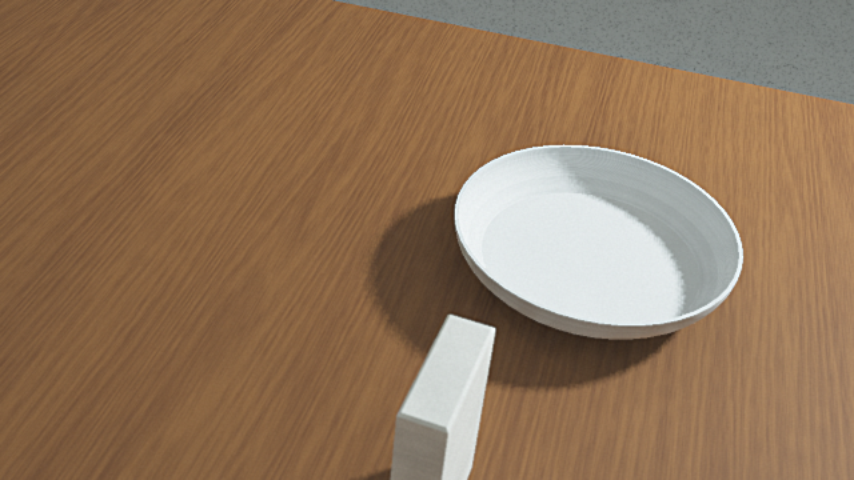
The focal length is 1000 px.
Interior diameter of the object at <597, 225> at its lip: 3.7 inches
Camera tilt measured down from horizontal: 39 deg
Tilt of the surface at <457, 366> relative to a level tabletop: 0 deg
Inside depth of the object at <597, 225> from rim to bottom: 0.6 inches
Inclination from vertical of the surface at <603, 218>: 90 deg
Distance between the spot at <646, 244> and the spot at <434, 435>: 6.3 inches
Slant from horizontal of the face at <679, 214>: 45 deg
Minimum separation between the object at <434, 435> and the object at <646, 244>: 2.0 inches
